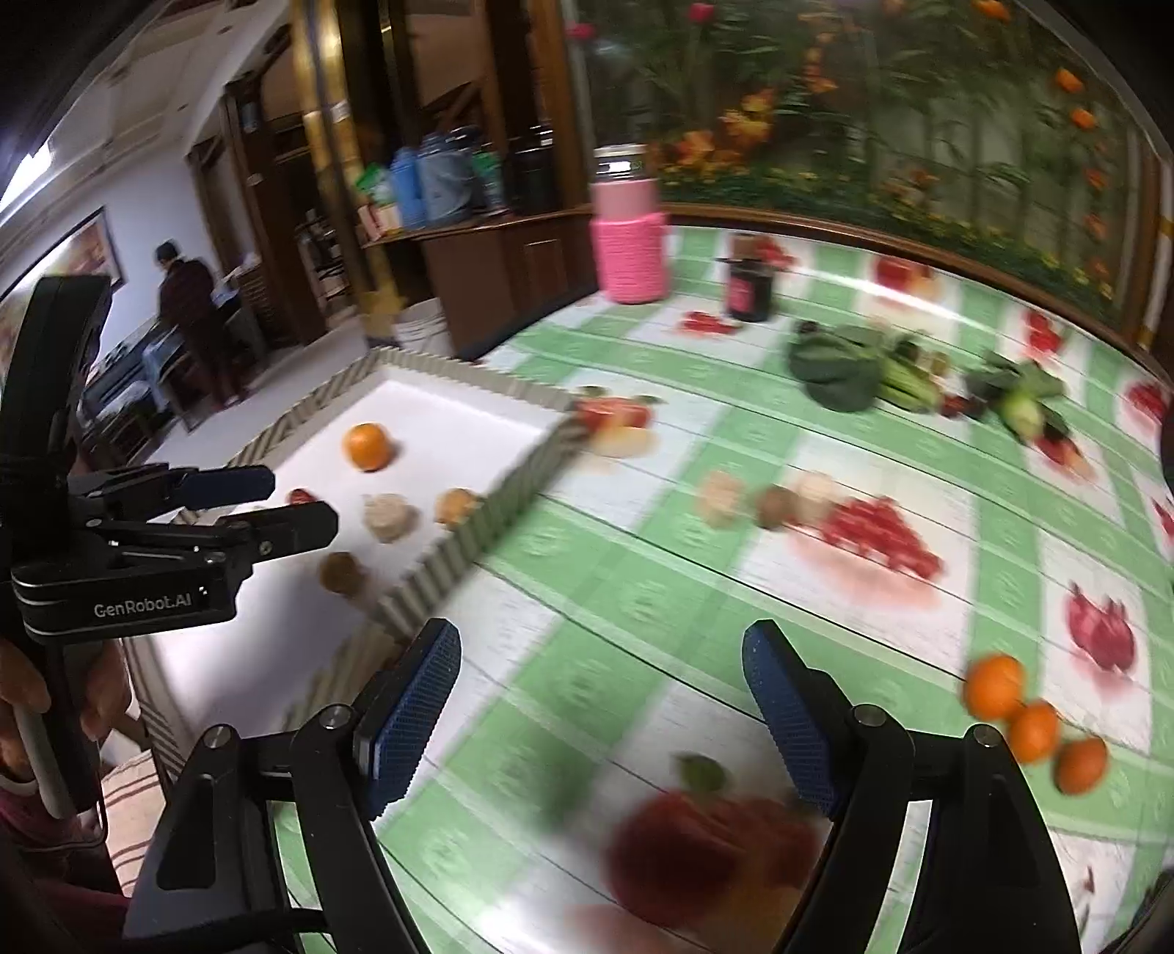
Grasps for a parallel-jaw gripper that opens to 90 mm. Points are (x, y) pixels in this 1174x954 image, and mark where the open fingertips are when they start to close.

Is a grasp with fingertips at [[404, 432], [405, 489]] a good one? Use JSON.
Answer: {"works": false, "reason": "slips"}

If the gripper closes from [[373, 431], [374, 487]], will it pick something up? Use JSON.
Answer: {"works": true}

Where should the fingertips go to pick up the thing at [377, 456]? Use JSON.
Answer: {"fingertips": [[332, 465], [413, 448]]}

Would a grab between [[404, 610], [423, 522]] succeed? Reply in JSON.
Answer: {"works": false, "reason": "misses"}

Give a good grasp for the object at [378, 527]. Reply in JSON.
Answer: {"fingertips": [[358, 542], [424, 502]]}

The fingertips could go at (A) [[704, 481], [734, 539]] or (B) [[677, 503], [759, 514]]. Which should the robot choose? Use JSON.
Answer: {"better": "A", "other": "blocked"}

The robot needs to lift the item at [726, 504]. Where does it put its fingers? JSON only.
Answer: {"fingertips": [[699, 551], [739, 467]]}

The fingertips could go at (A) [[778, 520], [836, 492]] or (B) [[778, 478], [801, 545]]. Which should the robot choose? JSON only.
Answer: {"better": "B", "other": "finger_hits_object"}

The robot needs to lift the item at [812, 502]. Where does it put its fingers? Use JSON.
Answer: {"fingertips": [[782, 481], [805, 539]]}

